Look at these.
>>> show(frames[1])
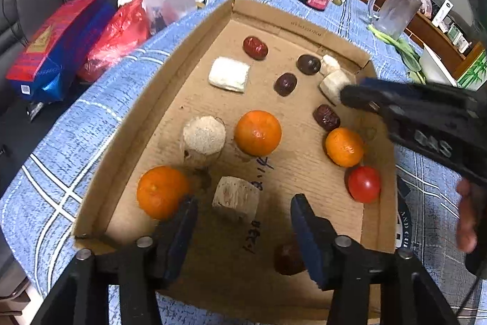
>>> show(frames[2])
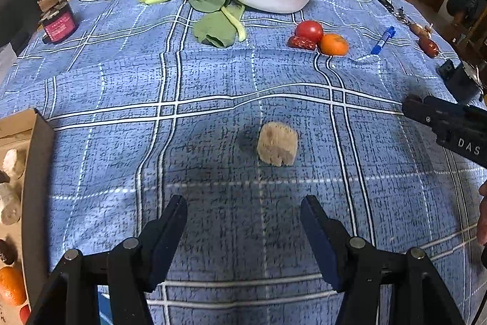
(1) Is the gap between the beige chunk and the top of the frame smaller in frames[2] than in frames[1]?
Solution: yes
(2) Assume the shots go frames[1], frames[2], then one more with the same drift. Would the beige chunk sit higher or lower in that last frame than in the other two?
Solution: higher
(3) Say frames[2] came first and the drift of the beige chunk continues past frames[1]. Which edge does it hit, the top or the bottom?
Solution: the bottom
